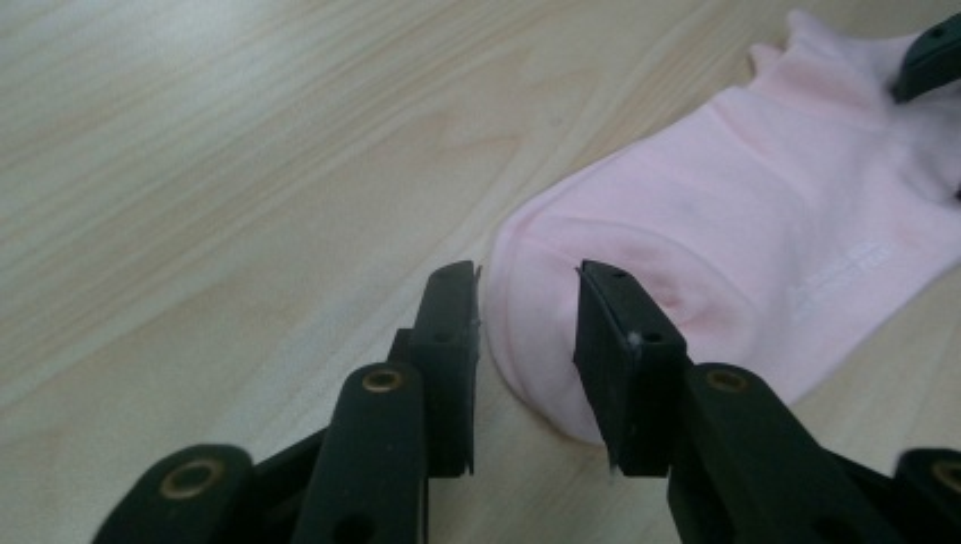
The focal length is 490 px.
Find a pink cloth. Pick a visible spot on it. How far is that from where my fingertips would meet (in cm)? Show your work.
Where the fingertips would meet: at (522, 305), depth ≈ 11.4 cm
Pink cloth: at (776, 214), depth ≈ 12.6 cm
Ahead = object depth − fingertip depth = 12.6 − 11.4 = 1.2 cm
Right of the fingertips ≈ 6.6 cm
Down from the fingertips ≈ -2.2 cm
Distance = √(ahead² + right² + down²) = √(1.2² + 6.6² + (-2.2)²) = 7.1 cm
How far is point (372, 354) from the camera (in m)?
0.119
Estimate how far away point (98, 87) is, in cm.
14.2
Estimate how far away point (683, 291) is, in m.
0.111
